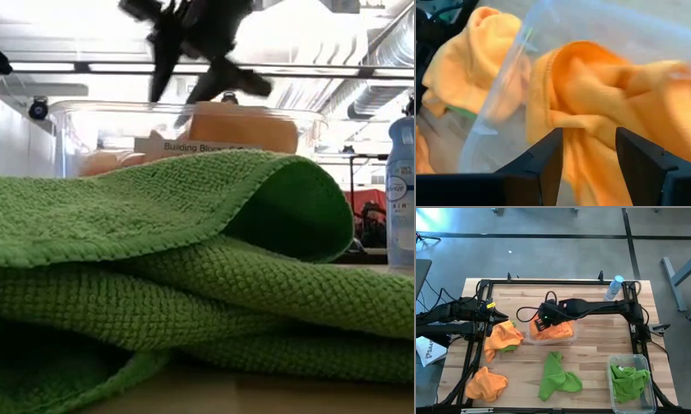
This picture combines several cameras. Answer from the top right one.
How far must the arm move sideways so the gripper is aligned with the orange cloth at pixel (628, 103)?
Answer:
Maybe 3.0 cm to the right.
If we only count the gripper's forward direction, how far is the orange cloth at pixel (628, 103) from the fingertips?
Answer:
3.5 cm in the pointing direction.
